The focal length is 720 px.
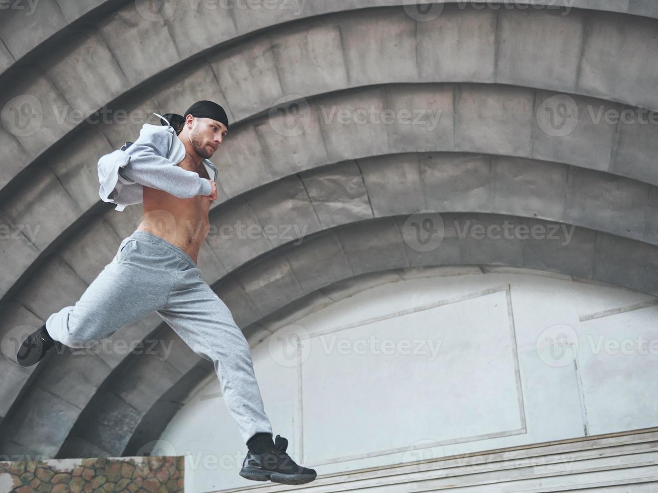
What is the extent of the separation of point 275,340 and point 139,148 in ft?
31.6

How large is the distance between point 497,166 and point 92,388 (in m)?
7.84

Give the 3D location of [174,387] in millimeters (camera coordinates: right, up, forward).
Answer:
(-2894, -2643, 13590)

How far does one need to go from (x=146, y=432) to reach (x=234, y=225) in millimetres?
4818

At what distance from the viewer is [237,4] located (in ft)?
30.9

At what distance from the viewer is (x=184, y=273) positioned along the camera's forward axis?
14.7 feet

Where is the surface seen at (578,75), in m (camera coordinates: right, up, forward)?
(2.91, 1.99, 8.47)

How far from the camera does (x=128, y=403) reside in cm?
1335

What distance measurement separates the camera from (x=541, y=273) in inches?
450

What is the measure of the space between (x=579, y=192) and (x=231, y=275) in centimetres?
598

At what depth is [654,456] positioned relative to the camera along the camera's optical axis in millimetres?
7978

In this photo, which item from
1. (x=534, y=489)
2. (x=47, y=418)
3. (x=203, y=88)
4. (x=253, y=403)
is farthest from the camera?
(x=47, y=418)

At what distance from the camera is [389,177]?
432 inches

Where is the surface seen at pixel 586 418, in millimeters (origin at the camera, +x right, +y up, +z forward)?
(3629, -2432, 10244)

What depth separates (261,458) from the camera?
4076 mm

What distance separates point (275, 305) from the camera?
13025 mm

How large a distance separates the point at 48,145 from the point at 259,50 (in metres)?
3.37

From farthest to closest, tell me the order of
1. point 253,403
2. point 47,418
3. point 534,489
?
1. point 47,418
2. point 534,489
3. point 253,403

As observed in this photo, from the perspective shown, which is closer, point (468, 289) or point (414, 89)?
point (414, 89)

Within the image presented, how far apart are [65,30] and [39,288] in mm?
4461

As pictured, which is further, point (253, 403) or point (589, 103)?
point (589, 103)

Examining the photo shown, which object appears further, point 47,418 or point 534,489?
point 47,418

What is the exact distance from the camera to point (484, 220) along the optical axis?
11.1 m
